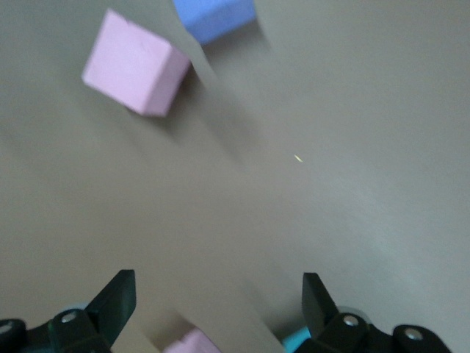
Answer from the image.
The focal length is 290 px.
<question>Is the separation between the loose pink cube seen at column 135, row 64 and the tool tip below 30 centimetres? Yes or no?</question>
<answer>Yes</answer>
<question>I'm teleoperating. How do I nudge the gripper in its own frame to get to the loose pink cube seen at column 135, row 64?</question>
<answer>7.5 centimetres left, 15.2 centimetres up and 8.6 centimetres forward</answer>
